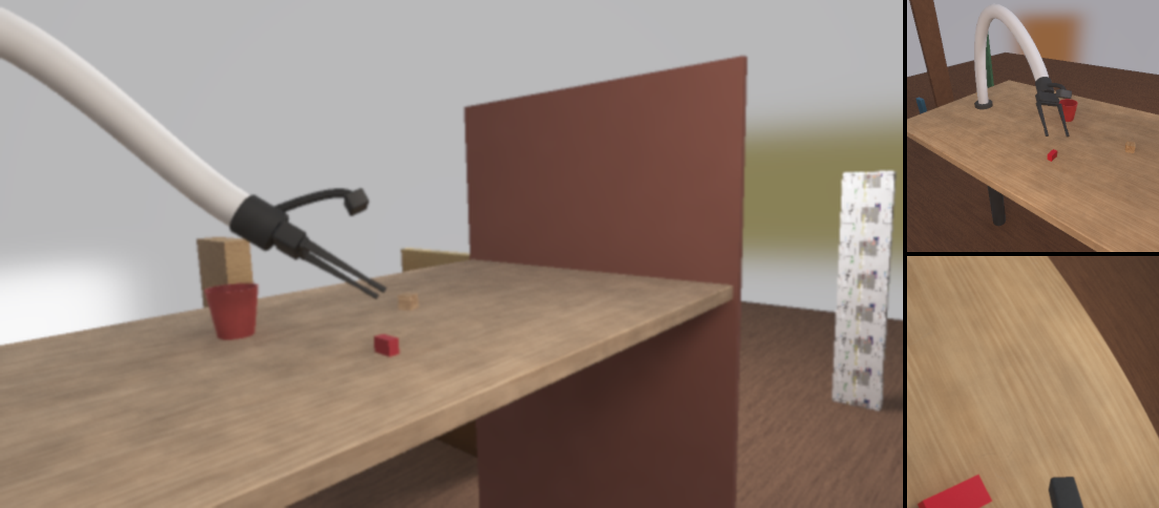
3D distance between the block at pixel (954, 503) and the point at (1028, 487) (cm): 6.2
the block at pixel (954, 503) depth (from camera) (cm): 16.3
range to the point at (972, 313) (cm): 25.3
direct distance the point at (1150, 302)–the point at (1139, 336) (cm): 40.3
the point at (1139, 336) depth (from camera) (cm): 183.4
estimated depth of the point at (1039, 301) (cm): 29.2
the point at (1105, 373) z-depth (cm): 28.9
